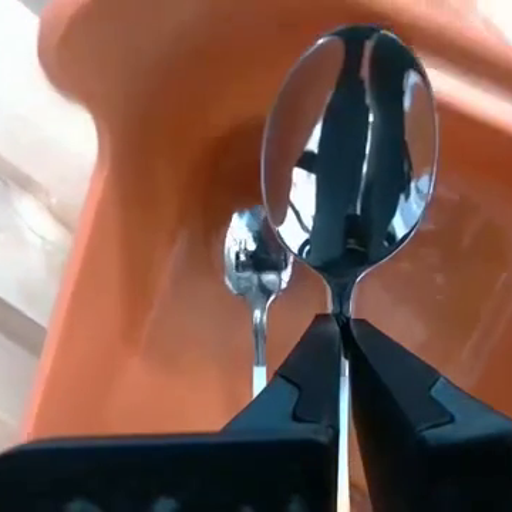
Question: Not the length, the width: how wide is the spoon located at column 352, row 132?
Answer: Approximately 3.9 cm

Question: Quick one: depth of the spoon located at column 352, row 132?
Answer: Approximately 9.4 cm

